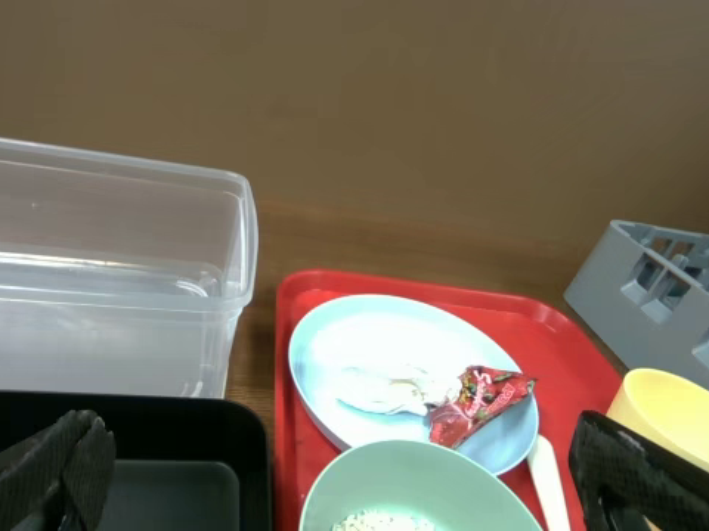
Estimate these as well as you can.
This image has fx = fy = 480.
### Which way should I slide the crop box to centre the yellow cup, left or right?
Right.

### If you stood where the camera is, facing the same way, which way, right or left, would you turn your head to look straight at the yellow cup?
Right.

